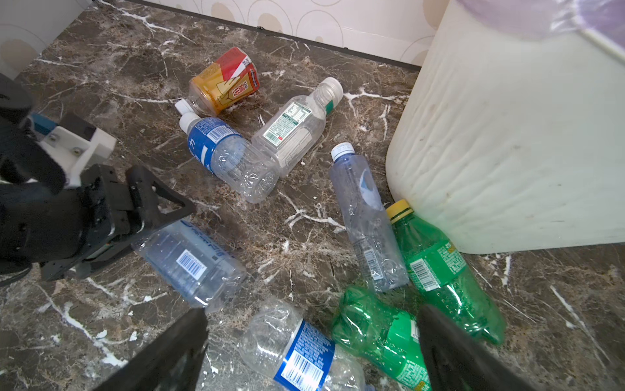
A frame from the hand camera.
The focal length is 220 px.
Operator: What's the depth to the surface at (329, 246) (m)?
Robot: 0.298 m
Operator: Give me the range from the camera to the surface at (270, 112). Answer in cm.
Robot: 37.8 cm
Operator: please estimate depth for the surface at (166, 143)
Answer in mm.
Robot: 356 mm
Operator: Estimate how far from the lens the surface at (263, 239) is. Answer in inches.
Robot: 11.9 in
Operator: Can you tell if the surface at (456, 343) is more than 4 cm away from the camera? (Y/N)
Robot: Y
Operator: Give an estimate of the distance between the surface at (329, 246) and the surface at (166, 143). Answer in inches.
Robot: 12.0 in
